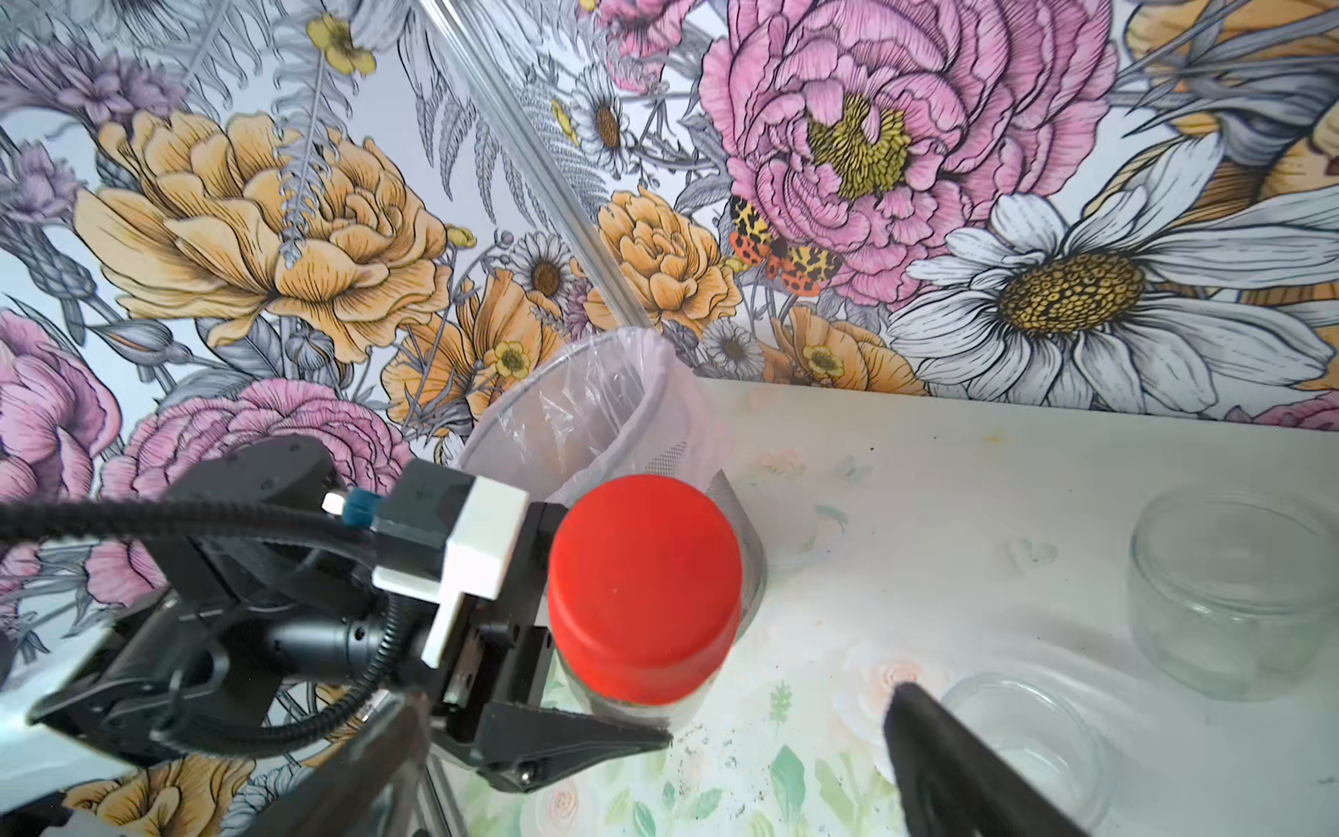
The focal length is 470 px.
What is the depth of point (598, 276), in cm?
84.0
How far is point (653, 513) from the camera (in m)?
0.159
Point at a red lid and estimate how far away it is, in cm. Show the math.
Location: (648, 632)
Edges: (549, 587), (740, 593)
Size in pixels = √((740 - 549)² + (593 - 587)²) = 191 px
True size ≈ 6.0 cm
Depth = focal length · true size / size in pixels = 470 · 6.0 / 191 = 14.8 cm
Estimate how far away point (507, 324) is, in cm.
75.6
